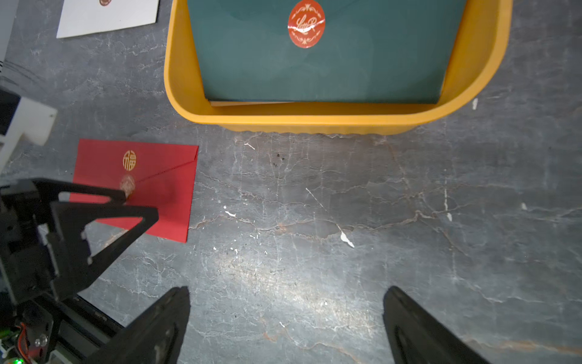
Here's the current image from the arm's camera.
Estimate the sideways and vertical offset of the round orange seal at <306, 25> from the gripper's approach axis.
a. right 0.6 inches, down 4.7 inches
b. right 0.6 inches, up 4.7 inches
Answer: b
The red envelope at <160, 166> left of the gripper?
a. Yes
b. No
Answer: a
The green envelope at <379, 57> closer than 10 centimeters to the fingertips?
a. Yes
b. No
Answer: b
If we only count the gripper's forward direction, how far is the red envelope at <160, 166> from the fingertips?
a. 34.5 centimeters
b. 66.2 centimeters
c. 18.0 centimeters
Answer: c
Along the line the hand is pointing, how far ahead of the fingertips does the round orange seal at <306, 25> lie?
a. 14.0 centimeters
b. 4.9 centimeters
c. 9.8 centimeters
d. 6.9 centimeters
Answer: a
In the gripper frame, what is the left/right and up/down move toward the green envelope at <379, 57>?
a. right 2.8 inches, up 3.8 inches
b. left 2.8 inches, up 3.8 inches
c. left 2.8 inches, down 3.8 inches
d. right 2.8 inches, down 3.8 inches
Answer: a
